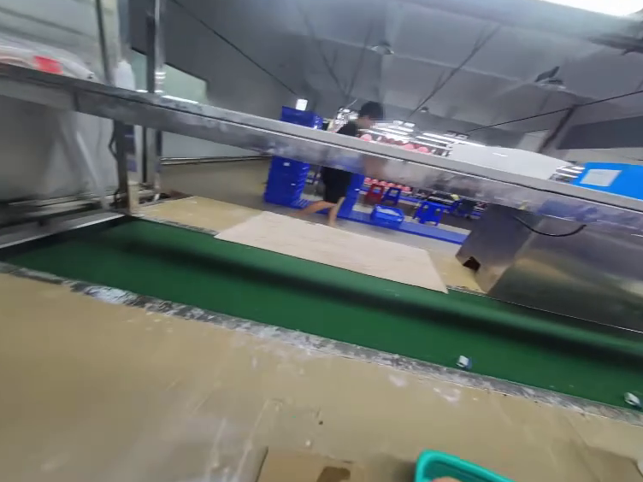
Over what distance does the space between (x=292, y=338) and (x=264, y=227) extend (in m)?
0.686

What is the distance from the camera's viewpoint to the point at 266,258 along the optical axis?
2.836 ft

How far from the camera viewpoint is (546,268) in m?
0.914

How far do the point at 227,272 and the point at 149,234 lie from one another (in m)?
0.378

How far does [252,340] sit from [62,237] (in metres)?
0.710

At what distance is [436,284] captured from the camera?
915 millimetres

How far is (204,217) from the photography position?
3.646ft

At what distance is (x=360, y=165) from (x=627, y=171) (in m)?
0.527

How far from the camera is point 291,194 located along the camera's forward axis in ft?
11.534

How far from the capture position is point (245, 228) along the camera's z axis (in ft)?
3.537

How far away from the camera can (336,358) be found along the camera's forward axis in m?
0.537

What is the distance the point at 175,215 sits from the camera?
1084 mm

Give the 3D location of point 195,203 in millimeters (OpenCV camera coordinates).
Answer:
(-575, -227, 1271)

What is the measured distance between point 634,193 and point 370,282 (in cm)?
62.5

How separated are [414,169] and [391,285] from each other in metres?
0.549

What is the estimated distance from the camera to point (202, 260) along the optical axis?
2.582 feet

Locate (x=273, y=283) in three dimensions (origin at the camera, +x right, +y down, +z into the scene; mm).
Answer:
(-121, 143, 710)

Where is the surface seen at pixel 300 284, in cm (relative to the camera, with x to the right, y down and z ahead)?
(-5.5, 14.9, 72.3)
